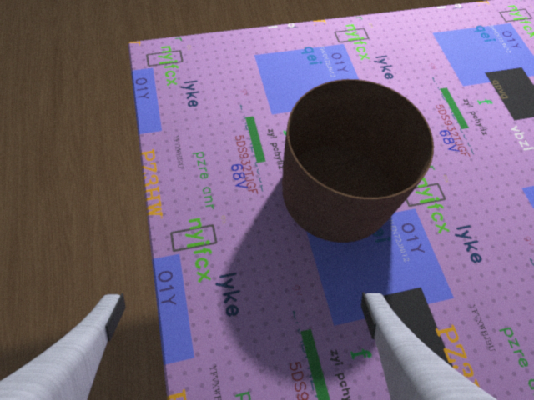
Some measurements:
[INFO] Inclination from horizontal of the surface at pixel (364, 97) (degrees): 89
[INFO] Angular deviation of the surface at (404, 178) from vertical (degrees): 3
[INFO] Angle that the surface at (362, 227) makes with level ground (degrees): 87
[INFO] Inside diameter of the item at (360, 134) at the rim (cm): 11.2
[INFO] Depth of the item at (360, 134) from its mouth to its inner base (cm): 8.9
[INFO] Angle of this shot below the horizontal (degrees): 62
